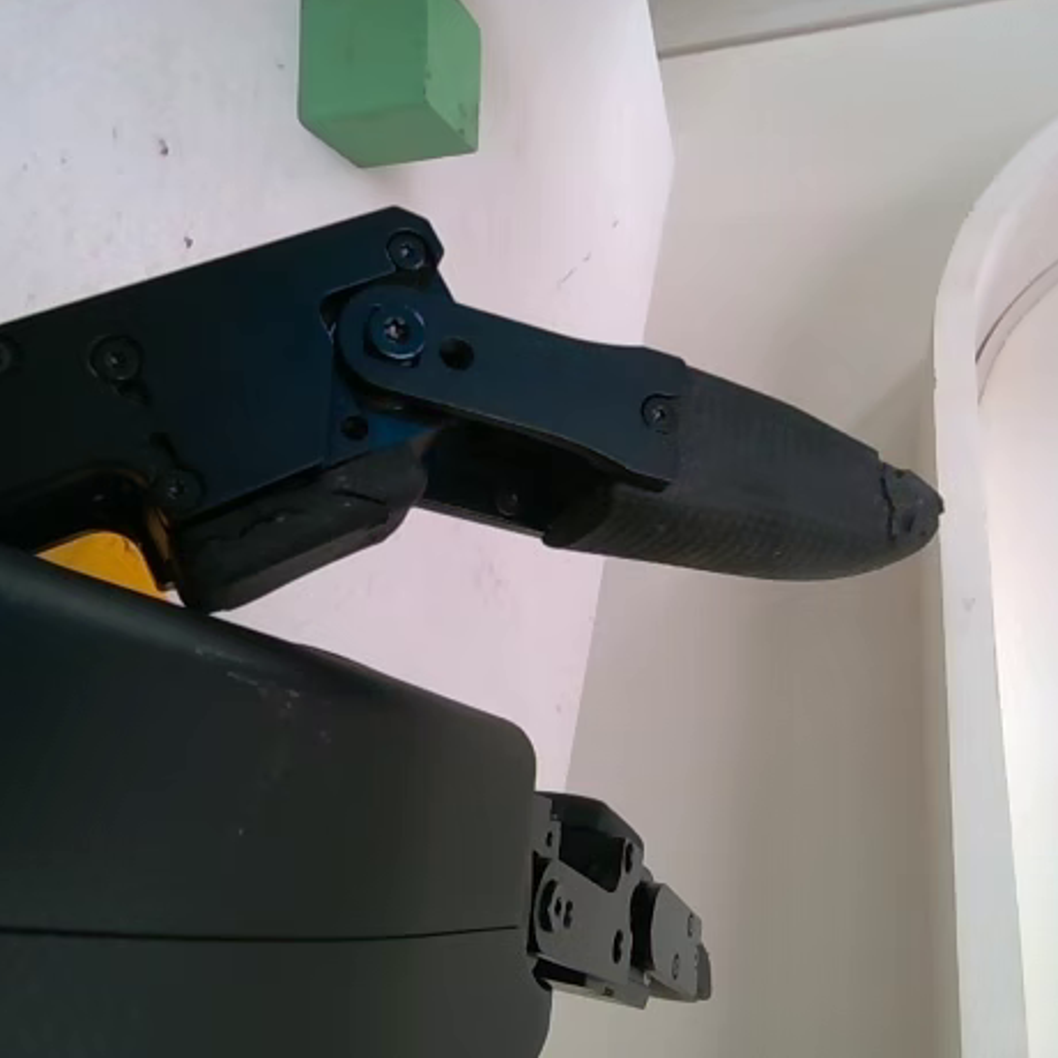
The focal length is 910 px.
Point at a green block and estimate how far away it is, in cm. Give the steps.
Pixel: (389, 65)
Opposite edges: (300, 64), (479, 64)
Apparent size = 479 − 300 = 179 px
True size ≈ 6.0 cm
Distance from the camera = focal length × true size ÷ apparent size = 910 × 6.0 ÷ 179 = 30.5 cm
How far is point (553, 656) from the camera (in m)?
0.569
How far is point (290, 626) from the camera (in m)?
0.310
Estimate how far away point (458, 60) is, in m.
0.298
